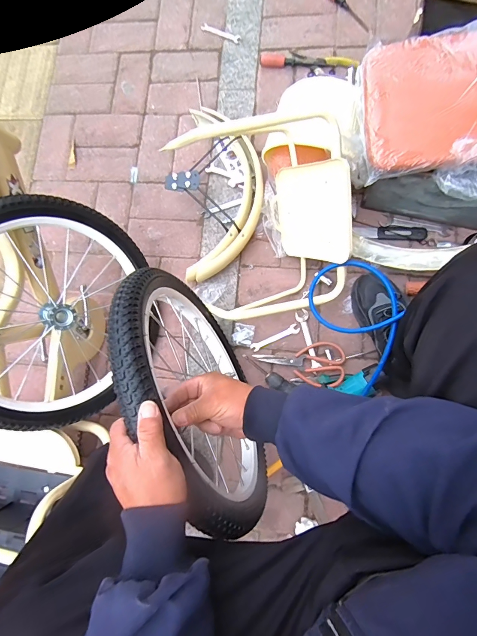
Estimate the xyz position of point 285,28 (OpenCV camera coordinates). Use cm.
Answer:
(12.2, -74.5, 88.2)

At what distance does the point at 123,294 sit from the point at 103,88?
2.531ft

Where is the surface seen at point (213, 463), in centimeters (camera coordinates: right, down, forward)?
(-5.7, 33.1, 78.0)

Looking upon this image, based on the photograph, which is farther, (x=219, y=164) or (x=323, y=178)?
(x=219, y=164)

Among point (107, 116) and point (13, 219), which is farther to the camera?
point (107, 116)

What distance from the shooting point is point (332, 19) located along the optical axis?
2.855 feet

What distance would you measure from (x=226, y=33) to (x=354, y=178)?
55.9 cm

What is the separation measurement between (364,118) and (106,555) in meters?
0.790

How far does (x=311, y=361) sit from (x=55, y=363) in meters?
0.546

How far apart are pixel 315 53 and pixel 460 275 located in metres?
0.816

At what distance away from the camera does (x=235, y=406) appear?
429 mm

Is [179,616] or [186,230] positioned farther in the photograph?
[186,230]

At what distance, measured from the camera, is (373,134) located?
0.631 meters

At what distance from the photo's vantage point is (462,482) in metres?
0.260

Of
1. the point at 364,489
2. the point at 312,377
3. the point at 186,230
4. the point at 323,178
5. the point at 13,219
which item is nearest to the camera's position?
the point at 364,489

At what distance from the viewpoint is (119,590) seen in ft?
0.936

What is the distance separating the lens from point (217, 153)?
2.830ft

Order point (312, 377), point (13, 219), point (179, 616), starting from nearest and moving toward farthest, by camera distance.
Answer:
point (179, 616) < point (13, 219) < point (312, 377)

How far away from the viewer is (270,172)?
793mm

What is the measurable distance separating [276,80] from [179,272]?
0.555 metres

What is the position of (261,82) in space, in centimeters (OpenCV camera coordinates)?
(5.9, -60.5, 88.1)

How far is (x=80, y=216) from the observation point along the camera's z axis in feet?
2.156

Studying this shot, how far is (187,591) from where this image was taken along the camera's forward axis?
11.57 inches
